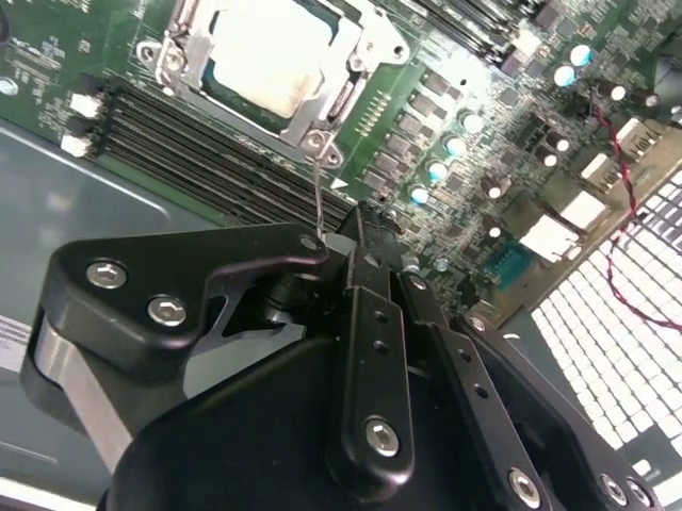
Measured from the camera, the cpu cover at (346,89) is 0.185 m away.
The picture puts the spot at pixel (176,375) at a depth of 0.071 m.
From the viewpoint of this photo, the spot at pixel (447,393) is 0.083 m away.
